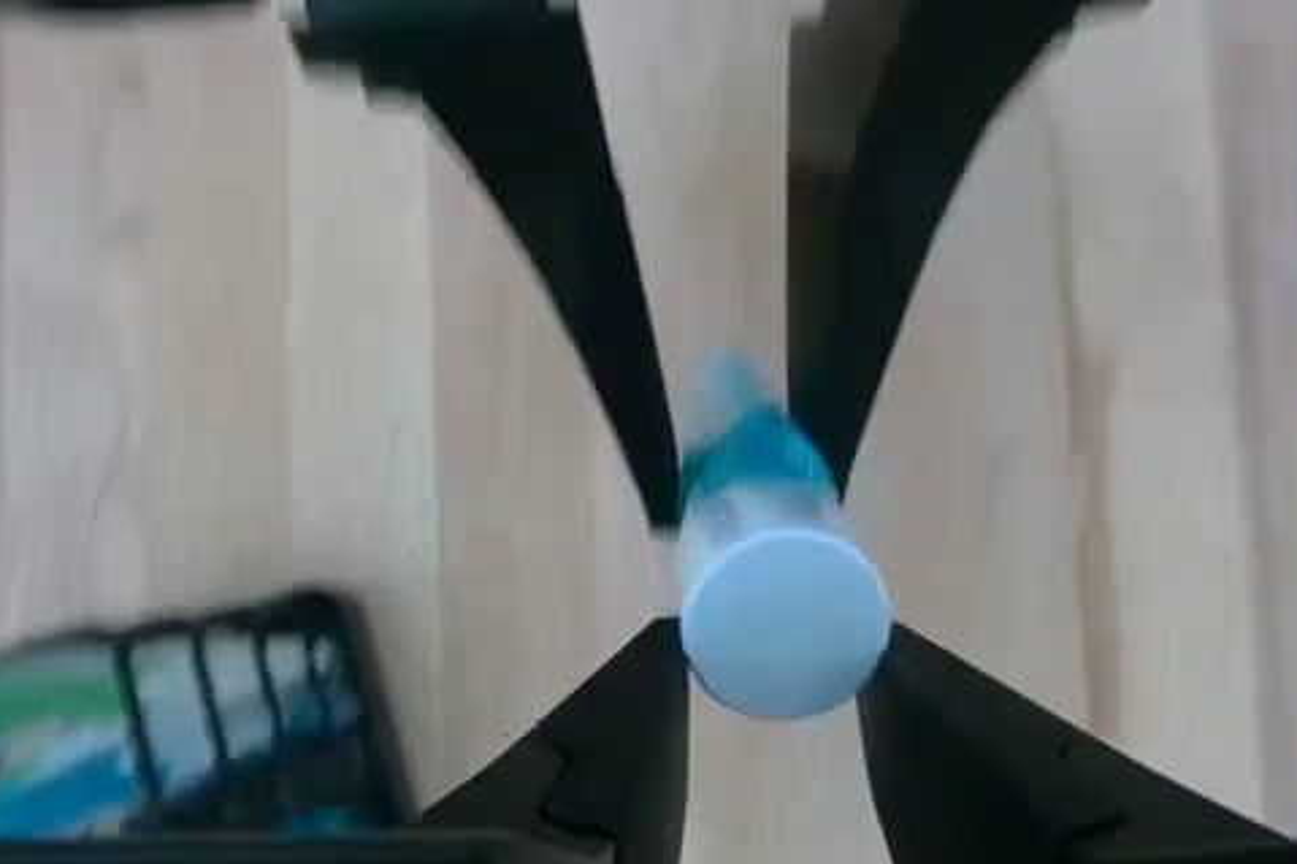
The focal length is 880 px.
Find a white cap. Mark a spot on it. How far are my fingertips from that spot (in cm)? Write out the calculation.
Where the fingertips would meet: at (770, 649), depth ≈ 11.0 cm
White cap: at (786, 610), depth ≈ 9.5 cm
Ahead = object depth − fingertip depth = 9.5 − 11.0 = -1.5 cm
Right of the fingertips ≈ 0.0 cm
Down from the fingertips ≈ -0.7 cm
Straight-line distance = √(ahead² + right² + down²) = √((-1.5)² + 0.0² + (-0.7)²) = 1.7 cm
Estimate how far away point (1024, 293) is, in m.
0.248
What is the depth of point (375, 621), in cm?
25.7
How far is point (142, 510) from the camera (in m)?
0.260
